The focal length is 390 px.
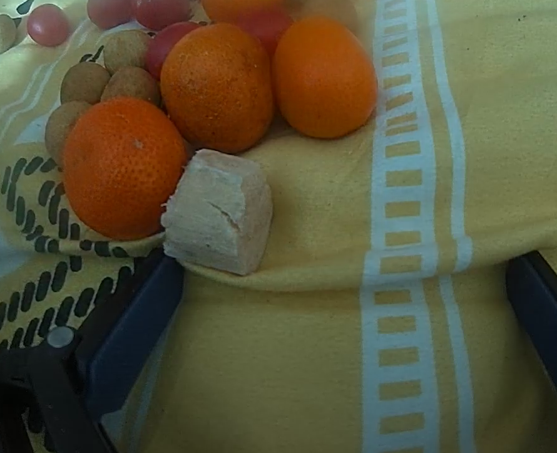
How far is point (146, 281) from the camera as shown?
0.09 metres

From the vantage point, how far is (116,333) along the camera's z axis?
75 millimetres

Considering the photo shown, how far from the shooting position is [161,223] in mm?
93

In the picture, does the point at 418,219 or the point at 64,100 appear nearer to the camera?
the point at 418,219

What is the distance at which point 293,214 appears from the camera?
0.10 metres

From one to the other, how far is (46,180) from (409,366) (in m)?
0.13

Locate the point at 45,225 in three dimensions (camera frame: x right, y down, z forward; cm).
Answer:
(-7.8, 0.4, 11.2)

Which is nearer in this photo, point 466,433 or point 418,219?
point 466,433

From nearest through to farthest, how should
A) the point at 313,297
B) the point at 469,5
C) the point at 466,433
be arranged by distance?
1. the point at 466,433
2. the point at 313,297
3. the point at 469,5

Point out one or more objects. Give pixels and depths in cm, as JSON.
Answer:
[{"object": "yellow bedspread", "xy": [532, 129], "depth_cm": 9.3}]

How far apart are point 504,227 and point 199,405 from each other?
88 millimetres

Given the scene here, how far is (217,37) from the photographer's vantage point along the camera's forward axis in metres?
0.10

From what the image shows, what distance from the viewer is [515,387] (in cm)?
7.3

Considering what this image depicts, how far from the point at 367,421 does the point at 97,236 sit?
89 millimetres

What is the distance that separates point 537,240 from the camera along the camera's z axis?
0.272ft

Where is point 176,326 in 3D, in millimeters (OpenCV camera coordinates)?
(-27, 27, 96)

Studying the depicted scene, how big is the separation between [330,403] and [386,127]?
7.7 centimetres

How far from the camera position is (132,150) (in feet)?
0.31
